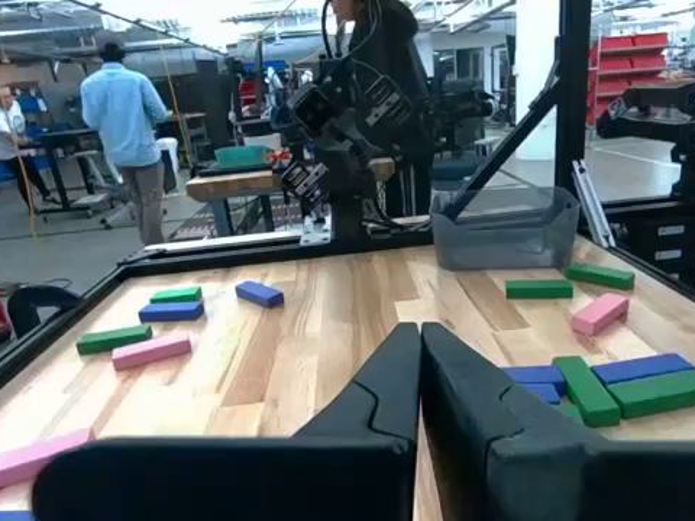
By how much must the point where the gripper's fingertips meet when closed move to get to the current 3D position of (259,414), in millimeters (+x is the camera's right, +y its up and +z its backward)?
(-90, -109, -287)

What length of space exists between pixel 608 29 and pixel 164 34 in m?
4.41

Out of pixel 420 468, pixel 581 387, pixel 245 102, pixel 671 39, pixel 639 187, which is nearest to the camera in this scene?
pixel 420 468

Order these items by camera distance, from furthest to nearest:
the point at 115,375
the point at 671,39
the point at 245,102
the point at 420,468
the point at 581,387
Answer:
the point at 671,39 > the point at 245,102 > the point at 115,375 > the point at 581,387 > the point at 420,468

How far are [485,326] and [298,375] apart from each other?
0.20 m

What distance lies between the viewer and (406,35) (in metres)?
0.68

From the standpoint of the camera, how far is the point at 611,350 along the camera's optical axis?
0.41 meters

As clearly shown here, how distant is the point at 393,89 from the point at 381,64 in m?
0.04

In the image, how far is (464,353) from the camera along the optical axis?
0.09m

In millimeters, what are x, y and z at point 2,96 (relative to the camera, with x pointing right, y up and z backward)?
(-3325, 1587, -4743)

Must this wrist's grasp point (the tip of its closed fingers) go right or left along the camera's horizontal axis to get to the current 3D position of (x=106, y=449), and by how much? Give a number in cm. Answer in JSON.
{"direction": "left", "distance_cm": 3.5}

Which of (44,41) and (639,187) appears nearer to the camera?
(639,187)

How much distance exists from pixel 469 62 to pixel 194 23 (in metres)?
2.75

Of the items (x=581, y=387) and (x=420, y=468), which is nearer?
(x=420, y=468)

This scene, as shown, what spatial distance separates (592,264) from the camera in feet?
1.98

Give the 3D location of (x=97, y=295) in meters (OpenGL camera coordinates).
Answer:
(-0.351, -0.050, -0.684)

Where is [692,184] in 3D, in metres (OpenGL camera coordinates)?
(0.585, 0.129, -0.751)

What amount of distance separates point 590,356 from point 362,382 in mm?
407

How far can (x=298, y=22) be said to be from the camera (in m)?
4.71

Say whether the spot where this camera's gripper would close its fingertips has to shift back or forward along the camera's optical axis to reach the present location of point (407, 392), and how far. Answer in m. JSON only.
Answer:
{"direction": "back", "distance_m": 0.039}

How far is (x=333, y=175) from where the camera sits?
0.74 m

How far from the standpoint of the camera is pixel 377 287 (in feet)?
2.03

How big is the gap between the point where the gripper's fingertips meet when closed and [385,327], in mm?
407

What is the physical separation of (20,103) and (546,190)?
563.9 cm

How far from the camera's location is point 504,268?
2.064 ft

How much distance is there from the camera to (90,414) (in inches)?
16.83

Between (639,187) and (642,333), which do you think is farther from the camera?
(639,187)
